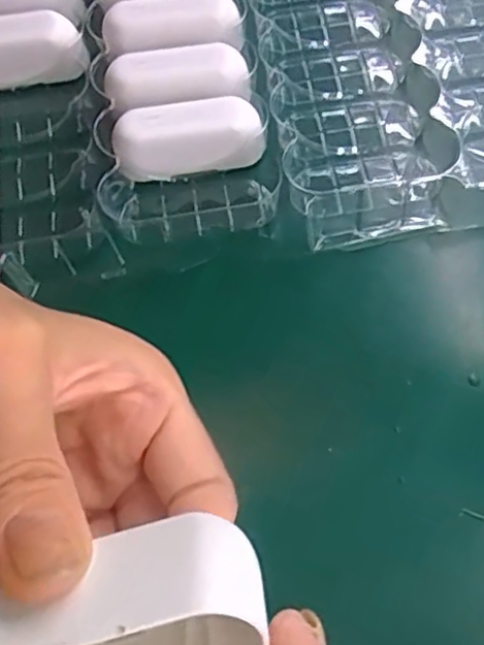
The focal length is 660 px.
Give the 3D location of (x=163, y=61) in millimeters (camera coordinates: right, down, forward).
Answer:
(-34, -116, 286)

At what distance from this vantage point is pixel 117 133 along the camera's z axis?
0.909ft

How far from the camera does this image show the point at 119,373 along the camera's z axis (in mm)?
185

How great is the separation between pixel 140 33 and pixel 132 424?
0.634 ft

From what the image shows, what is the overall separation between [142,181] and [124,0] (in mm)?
85

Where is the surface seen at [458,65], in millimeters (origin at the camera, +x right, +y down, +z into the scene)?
(106, -126, 306)

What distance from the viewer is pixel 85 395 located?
0.595 feet

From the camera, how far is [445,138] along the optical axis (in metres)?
0.294

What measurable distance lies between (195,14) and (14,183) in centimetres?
11.2

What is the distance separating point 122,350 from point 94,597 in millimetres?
72

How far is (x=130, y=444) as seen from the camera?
189 millimetres

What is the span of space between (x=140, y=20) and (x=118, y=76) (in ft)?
0.106

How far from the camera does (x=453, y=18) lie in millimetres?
316

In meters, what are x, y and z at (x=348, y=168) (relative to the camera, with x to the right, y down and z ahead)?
(0.048, -0.069, 0.287)

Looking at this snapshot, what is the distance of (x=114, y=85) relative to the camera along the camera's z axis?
0.945ft

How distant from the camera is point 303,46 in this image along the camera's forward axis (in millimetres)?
316

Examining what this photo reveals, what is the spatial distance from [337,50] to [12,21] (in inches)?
5.95

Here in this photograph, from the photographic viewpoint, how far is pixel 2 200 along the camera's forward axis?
30.1 cm
